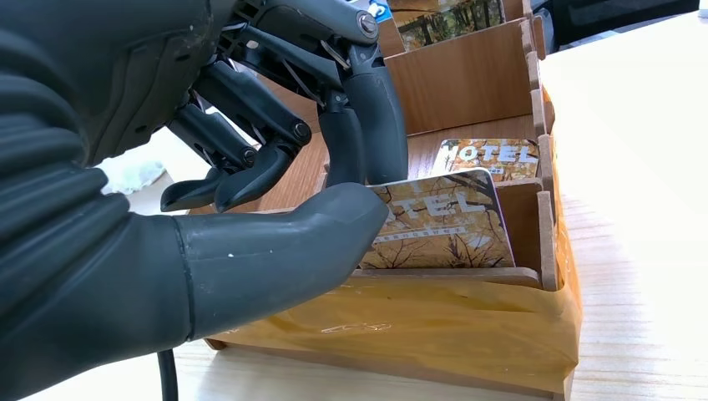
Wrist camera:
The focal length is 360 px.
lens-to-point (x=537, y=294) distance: 100 mm.
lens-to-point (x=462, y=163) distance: 186 mm.
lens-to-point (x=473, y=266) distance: 108 mm.
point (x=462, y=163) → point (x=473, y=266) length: 90 mm.
